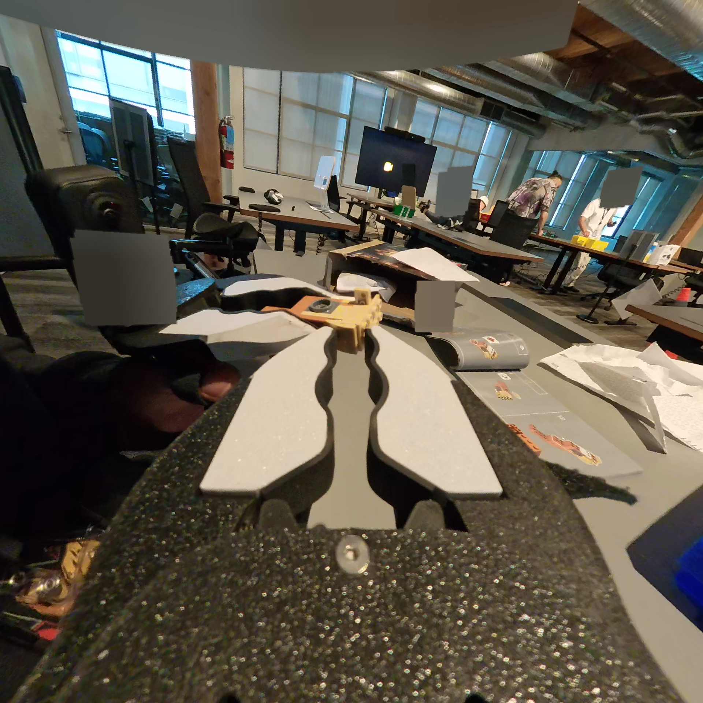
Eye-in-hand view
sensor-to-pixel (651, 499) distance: 289 mm
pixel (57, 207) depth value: 155 mm
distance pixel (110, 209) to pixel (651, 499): 505 mm
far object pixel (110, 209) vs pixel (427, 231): pixel (427, 231)
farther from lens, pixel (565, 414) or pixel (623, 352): pixel (623, 352)
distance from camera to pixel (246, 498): 62 mm
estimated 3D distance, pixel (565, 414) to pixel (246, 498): 440 mm
